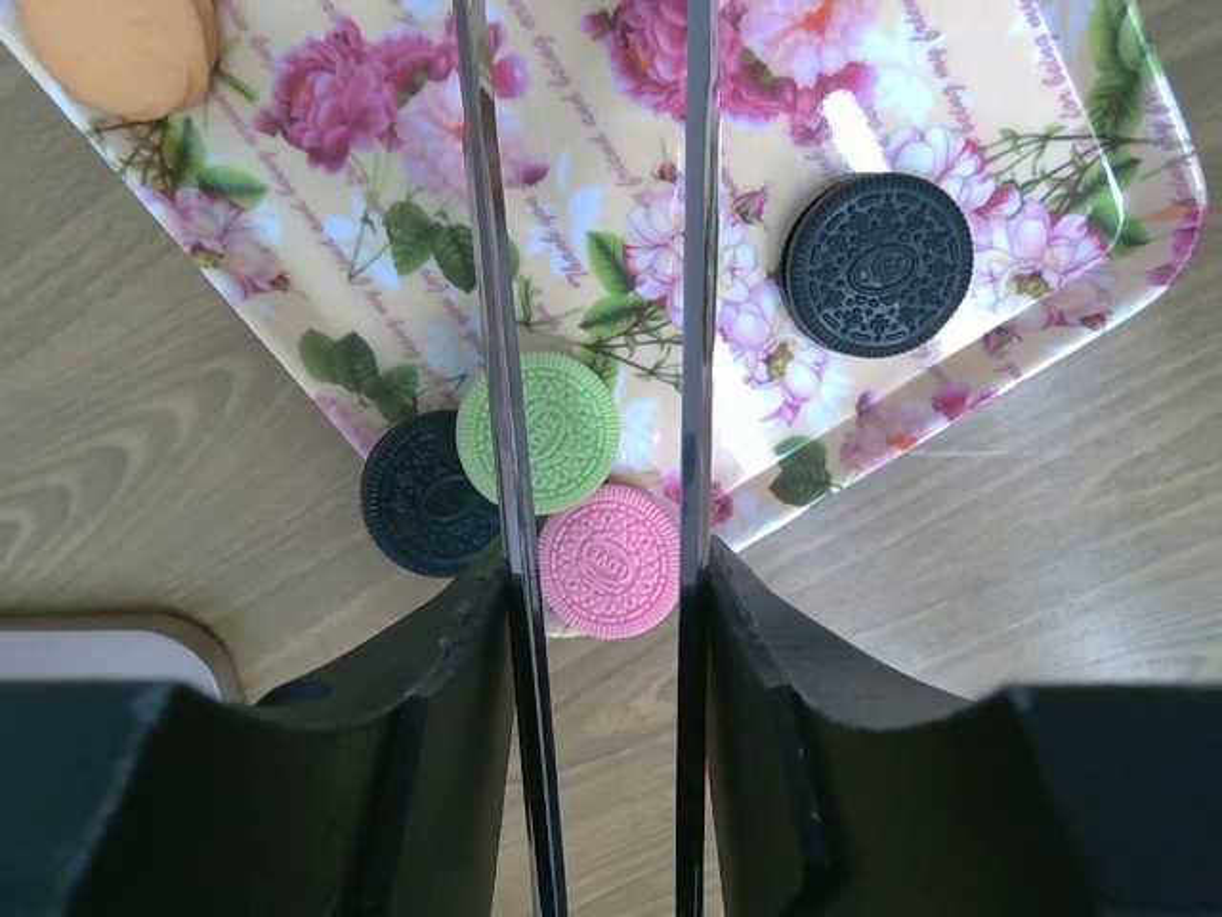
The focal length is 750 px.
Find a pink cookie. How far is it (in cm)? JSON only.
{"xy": [608, 553], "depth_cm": 21.5}
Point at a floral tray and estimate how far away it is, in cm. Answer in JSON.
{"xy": [312, 186], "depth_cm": 19.5}
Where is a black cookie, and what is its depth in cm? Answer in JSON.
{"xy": [875, 258], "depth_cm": 18.4}
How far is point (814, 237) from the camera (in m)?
0.183
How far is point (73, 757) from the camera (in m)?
0.032
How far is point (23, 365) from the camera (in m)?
0.220
